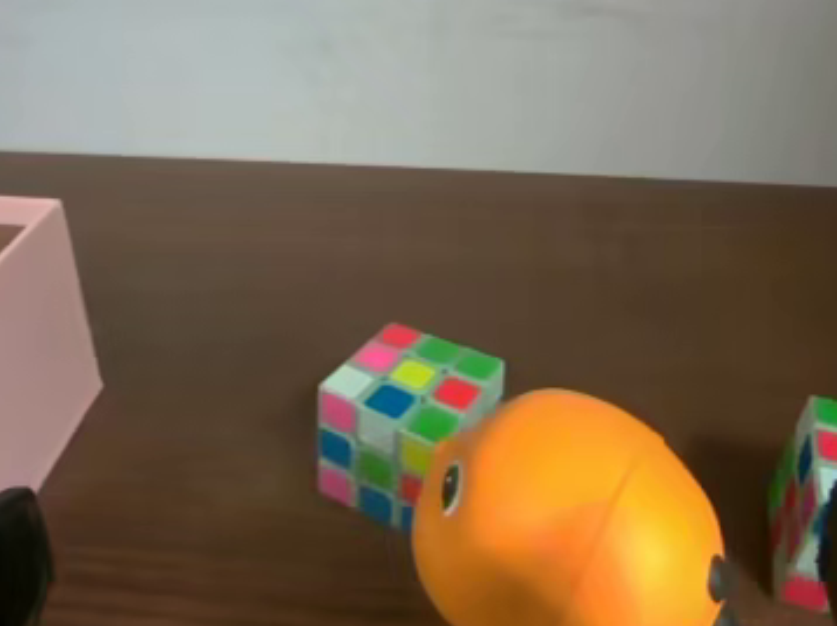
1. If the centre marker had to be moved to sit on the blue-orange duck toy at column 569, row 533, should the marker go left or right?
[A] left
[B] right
B
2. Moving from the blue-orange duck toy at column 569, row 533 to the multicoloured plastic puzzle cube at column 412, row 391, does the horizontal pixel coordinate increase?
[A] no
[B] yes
A
